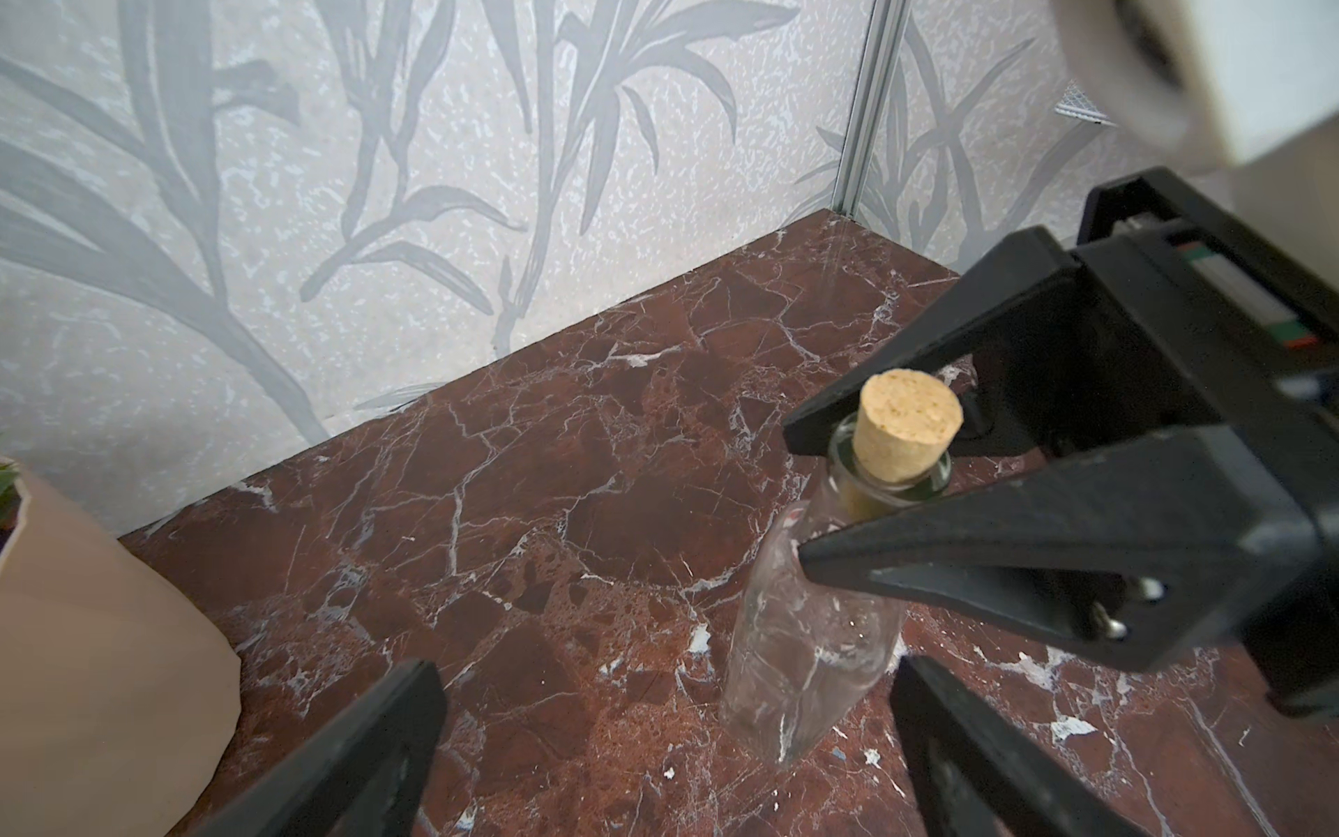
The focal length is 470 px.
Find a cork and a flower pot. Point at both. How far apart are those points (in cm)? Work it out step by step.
Cork: pixel (909, 420), depth ~ 10.9 cm
Flower pot: pixel (118, 667), depth ~ 23.6 cm
Difference across the image ~ 35.3 cm
Depth difference = 23.6 - 10.9 = 12.7 cm
Total distance = sqrt(difference across the image**2 + depth difference**2) = sqrt(35.3**2 + 12.7**2) = 37.5 cm
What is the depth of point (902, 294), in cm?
61.1
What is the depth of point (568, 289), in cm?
58.5
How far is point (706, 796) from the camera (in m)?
0.288
